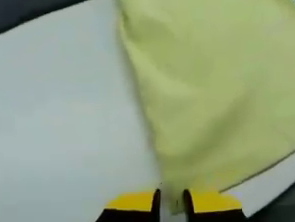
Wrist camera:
From where the camera sits, does the point at (56, 17) lie nearer than the point at (152, 111)? Reply YES or NO.
Answer:
NO.
Using depth, how far is the point at (56, 17) from the grey sleeve @ (2, 19)? (Unit: centimetres) A rough figure will do.
Answer:
Between the point at (56, 17) and the grey sleeve @ (2, 19), the distance is 7cm.
Do you think the point at (69, 180) or the grey sleeve @ (2, 19) is closer to the camera?
Answer:
In this photo, of the point at (69, 180) and the grey sleeve @ (2, 19), the one closer to the camera is the point at (69, 180).
checking depth order, the point at (251, 60) or the point at (60, 98) nearer the camera?
Answer:
Looking at the point at (251, 60) and the point at (60, 98), what sits nearer the lens is the point at (60, 98).
What is the depth value of the point at (52, 184)? (Unit: centimetres) A rough figure will do.
Answer:
The z-distance from the camera to the point at (52, 184) is 12cm.
Please determine how far apart the point at (60, 98) and the point at (69, 180) are. (Unit: centimetres) A rough figure will do.
Answer:
The Euclidean distance from the point at (60, 98) to the point at (69, 180) measures 6cm.
The point at (1, 39) is how far from the camera? (Unit: centimetres) A rough figure will do.
Answer:
The picture puts the point at (1, 39) at a depth of 17cm.
